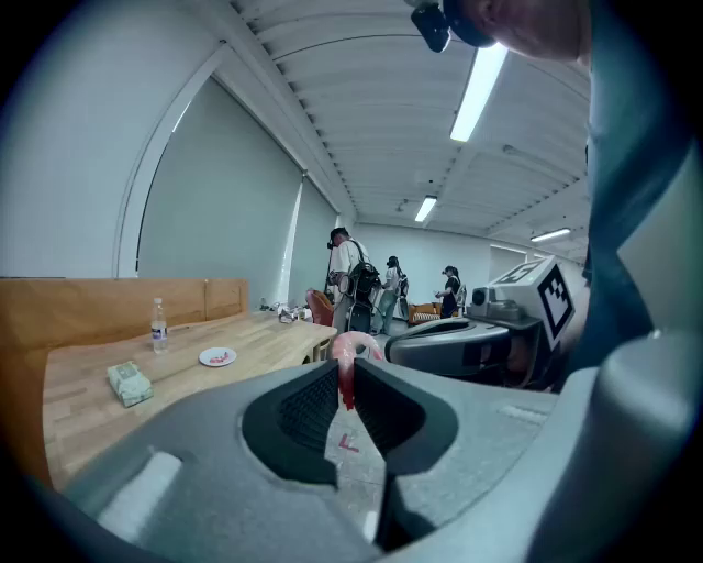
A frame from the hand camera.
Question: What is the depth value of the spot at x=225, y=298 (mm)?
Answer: Around 1065 millimetres

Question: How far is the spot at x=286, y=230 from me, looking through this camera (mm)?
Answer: Around 2137 millimetres

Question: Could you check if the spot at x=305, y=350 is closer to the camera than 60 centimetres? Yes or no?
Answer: No

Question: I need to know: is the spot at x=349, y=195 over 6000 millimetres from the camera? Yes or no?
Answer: No

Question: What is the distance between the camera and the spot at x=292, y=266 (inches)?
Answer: Around 95.4 inches

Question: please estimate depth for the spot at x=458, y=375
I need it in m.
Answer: Around 0.112 metres

